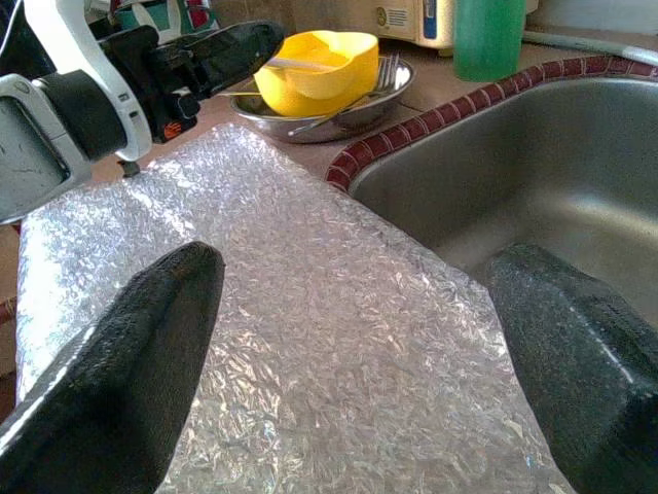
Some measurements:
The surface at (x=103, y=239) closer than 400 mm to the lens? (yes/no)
yes
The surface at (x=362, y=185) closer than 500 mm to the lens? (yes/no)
yes
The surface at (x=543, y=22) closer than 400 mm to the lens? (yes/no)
no
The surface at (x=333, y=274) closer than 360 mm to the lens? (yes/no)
yes
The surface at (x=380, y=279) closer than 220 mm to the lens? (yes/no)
yes
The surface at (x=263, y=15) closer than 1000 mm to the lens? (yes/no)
yes
